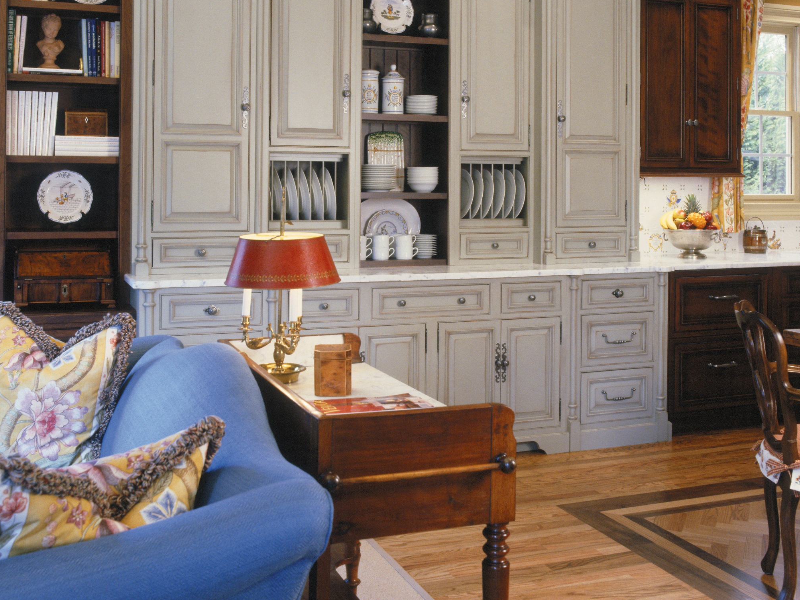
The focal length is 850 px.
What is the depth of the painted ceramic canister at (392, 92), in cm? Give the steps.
Edges: (393, 64), (392, 113)
Real span ~ 24.7 cm
Apparent span = sqrt((393 - 392)**2 + (113 - 64)**2) = 49 px
Depth = focal length * real span / apparent span = 850 * 24.7 / 49 = 428.5 cm
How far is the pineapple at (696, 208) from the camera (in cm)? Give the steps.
Edges: (687, 196), (702, 229)
Real span ~ 20.9 cm
Apparent span = sqrt((702 - 687)**2 + (229 - 196)**2) = 36 px
Depth = focal length * real span / apparent span = 850 * 20.9 / 36 = 493.5 cm
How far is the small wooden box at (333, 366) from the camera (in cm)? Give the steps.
Edges: (334, 343), (334, 396)
Real span ~ 13.3 cm
Apparent span = 396 - 343 = 53 px
Depth = focal length * real span / apparent span = 850 * 13.3 / 53 = 213.3 cm
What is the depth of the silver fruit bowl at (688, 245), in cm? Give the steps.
Edges: (664, 232), (720, 233)
Real span ~ 32.2 cm
Apparent span = sqrt((720 - 664)**2 + (233 - 232)**2) = 56 px
Depth = focal length * real span / apparent span = 850 * 32.2 / 56 = 488.8 cm
